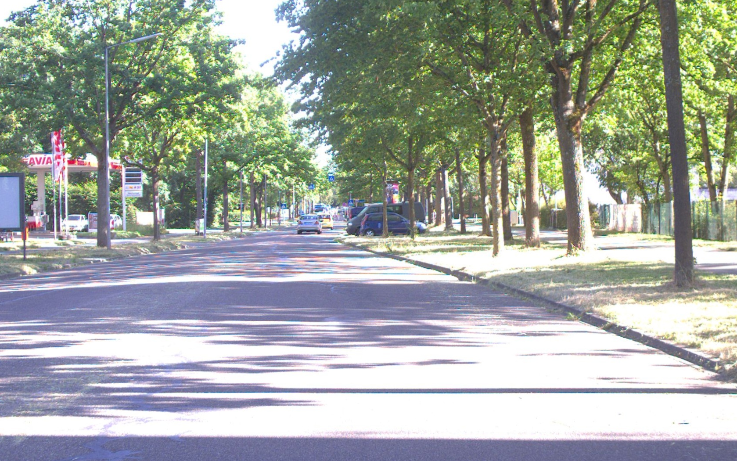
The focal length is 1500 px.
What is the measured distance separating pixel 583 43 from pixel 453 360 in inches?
819

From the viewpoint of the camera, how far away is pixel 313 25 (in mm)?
42637

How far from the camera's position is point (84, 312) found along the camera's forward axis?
73.4 feet

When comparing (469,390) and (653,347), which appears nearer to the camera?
(469,390)

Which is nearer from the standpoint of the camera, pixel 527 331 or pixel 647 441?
pixel 647 441

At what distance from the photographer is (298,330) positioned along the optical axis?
18.8m

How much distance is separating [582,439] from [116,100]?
5480 centimetres

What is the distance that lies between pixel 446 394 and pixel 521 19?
26.9m

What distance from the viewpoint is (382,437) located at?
1007 centimetres

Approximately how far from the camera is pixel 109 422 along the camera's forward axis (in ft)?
35.2

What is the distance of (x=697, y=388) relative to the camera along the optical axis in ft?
41.7

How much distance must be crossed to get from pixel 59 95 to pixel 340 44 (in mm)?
23863

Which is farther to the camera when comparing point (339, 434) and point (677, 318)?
point (677, 318)

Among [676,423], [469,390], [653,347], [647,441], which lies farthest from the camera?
[653,347]

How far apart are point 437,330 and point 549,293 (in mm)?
7602

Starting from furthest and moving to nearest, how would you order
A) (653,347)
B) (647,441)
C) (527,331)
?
(527,331) > (653,347) > (647,441)

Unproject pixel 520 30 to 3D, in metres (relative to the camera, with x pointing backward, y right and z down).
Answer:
(-40.90, 4.15, -5.39)

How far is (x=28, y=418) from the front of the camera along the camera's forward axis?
10925 millimetres

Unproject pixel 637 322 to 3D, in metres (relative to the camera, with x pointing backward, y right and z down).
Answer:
(-19.07, 3.41, 1.15)

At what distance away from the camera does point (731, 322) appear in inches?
706

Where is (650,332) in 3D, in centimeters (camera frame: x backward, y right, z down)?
(-1783, 334, 120)

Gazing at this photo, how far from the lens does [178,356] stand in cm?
1567

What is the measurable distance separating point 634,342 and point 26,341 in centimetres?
702
